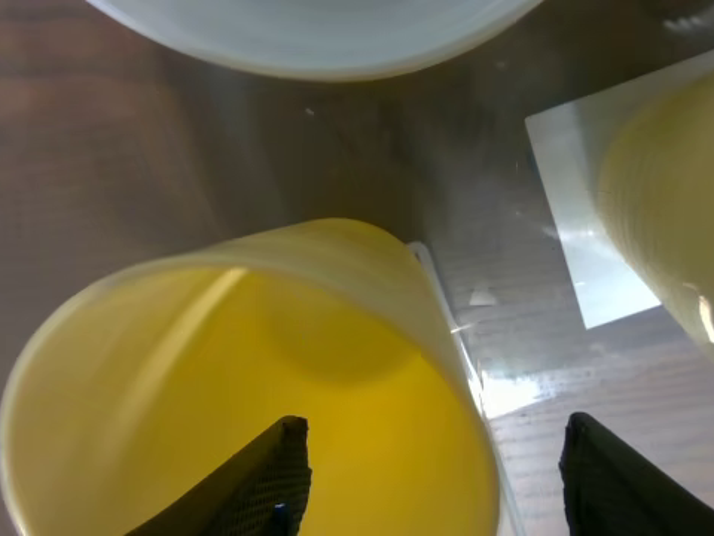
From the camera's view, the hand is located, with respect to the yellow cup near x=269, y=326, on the right.
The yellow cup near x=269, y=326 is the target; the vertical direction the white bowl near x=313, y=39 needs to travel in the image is down.
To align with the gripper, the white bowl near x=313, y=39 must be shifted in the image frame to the right.
